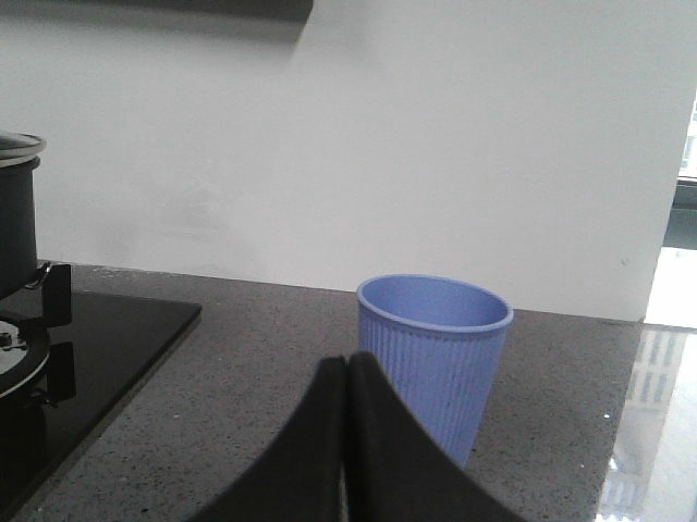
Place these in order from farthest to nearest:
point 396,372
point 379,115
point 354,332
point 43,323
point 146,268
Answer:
1. point 146,268
2. point 379,115
3. point 354,332
4. point 43,323
5. point 396,372

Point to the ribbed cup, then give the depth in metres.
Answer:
(435,360), 0.256 metres

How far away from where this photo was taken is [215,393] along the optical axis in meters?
0.38

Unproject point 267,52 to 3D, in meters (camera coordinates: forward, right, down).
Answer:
(0.546, -0.079, -0.198)

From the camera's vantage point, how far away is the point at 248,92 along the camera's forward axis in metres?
0.56

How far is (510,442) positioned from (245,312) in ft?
0.90

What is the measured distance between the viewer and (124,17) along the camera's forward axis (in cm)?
54.5

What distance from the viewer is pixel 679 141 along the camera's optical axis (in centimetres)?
54.2

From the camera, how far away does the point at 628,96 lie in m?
0.53

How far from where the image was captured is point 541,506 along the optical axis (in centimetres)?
29.8

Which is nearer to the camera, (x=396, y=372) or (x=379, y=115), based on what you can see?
(x=396, y=372)

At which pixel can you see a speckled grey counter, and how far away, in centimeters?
(252, 381), 40.0 centimeters

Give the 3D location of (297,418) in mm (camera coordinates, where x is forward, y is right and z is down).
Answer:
(85, -8, 27)

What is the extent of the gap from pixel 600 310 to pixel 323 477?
604mm

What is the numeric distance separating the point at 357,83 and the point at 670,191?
340mm

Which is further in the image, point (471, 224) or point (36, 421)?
point (471, 224)

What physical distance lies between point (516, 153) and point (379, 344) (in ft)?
1.19

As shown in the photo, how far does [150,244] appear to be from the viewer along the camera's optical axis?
0.61 m

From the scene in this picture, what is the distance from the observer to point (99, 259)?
0.62m
